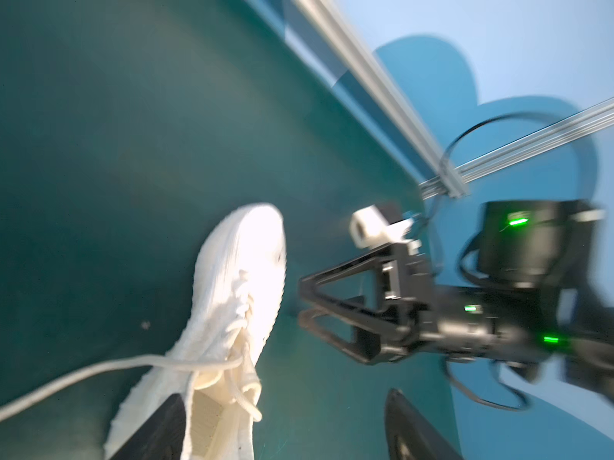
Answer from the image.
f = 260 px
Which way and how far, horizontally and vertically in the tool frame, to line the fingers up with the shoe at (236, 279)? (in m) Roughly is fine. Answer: left: 0.04 metres, down: 0.03 metres
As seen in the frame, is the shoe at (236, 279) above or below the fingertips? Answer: above
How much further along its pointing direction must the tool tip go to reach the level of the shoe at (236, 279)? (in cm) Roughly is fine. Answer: about 12 centimetres
